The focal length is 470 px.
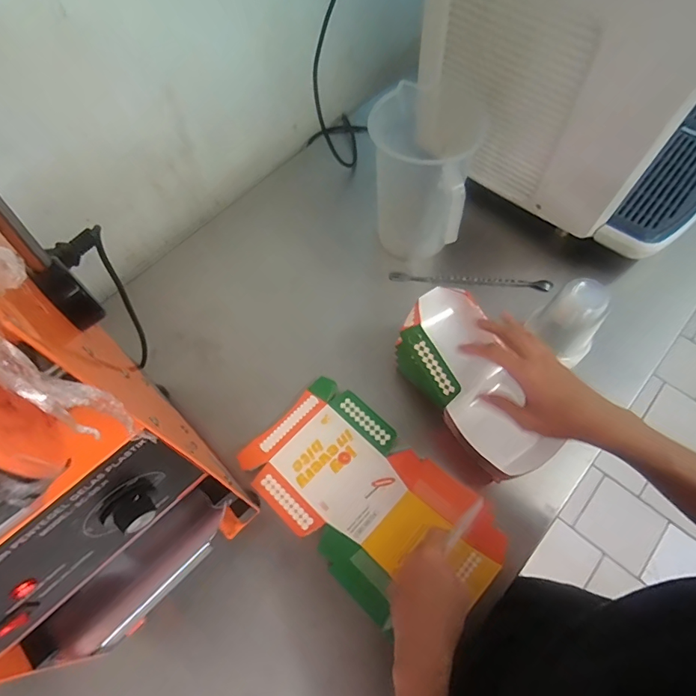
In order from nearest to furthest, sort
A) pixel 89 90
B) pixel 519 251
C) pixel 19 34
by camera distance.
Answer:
1. pixel 19 34
2. pixel 89 90
3. pixel 519 251

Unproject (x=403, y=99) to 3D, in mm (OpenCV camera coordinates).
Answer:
(79, -352, 657)

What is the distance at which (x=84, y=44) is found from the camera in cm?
54.3

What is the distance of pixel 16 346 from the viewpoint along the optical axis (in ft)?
0.547

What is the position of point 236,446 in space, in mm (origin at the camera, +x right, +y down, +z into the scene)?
(-172, 152, 717)

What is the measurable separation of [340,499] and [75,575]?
0.314 meters

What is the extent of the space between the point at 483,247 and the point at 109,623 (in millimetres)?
785

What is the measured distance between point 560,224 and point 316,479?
1.795 feet

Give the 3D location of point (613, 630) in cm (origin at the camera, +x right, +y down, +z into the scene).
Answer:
(71.8, 76.5, 125.9)

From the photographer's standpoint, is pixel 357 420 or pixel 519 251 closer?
pixel 357 420

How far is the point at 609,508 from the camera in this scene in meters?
1.329

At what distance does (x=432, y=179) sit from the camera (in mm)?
620

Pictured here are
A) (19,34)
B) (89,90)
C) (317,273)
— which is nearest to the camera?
(19,34)

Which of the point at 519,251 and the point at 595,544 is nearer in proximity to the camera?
the point at 519,251

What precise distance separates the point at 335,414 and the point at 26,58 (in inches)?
21.10

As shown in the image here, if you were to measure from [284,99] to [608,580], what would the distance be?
1.485 metres

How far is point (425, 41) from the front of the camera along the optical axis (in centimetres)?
68.4

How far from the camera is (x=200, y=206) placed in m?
0.825

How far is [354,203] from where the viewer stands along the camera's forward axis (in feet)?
2.958

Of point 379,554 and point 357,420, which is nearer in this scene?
point 379,554

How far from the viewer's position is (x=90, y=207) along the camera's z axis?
657 mm

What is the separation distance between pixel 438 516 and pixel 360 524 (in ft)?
0.308

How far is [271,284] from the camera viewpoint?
37.81 inches
